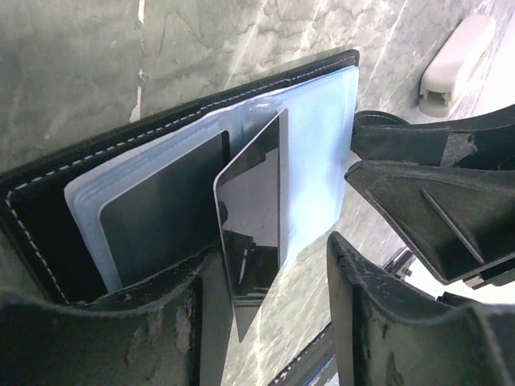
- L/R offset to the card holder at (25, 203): 5 centimetres left
